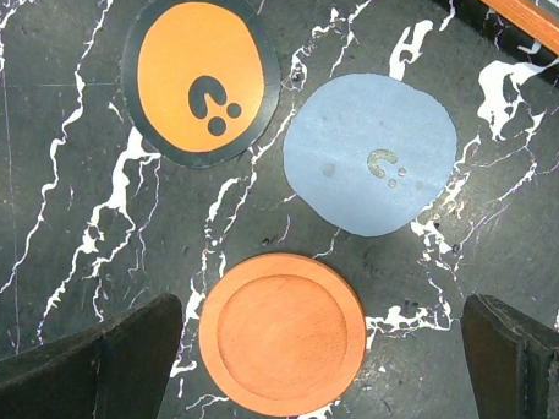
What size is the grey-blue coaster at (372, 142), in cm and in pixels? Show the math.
Real span ≈ 8.2 cm
Edge pixels: (317, 212), (420, 92)
Span in the image = √((420 − 317)² + (212 − 92)²) = 158 px
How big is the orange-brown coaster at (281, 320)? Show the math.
Real span ≈ 8.8 cm
Edge pixels: (199, 335), (365, 335)
Span in the image = 365 − 199 = 166 px
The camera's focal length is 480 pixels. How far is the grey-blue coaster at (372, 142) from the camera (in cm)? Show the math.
Distance = focal length × real span ÷ span in the image = 480 × 8.2 ÷ 158 = 24.9 cm
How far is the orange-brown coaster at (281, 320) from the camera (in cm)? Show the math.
Distance = focal length × real span ÷ span in the image = 480 × 8.8 ÷ 166 = 25.4 cm
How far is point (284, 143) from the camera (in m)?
0.250
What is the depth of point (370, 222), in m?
0.255
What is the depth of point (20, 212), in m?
0.257
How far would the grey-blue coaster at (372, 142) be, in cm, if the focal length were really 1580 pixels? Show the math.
Distance = focal length × real span ÷ span in the image = 1580 × 8.2 ÷ 158 = 82.0 cm
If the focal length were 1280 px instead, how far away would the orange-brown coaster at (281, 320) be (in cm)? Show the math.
Distance = focal length × real span ÷ span in the image = 1280 × 8.8 ÷ 166 = 67.9 cm
